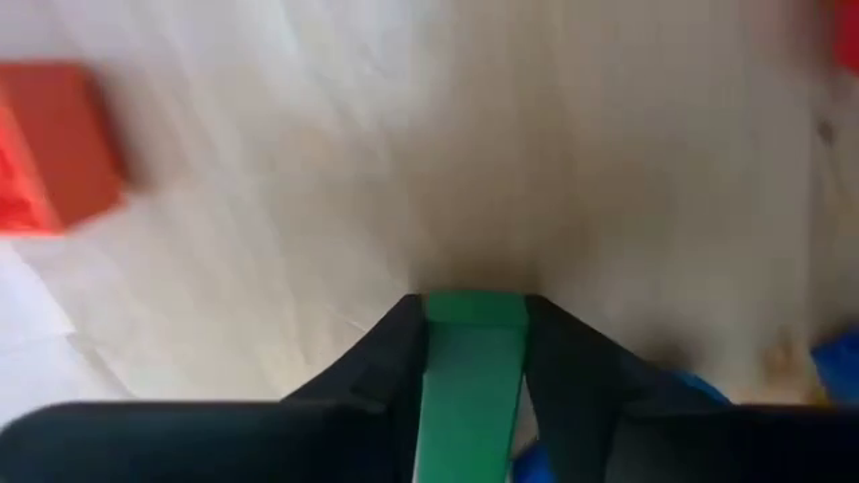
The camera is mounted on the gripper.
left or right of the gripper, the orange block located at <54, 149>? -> left
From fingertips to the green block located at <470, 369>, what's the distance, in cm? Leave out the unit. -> 1.4
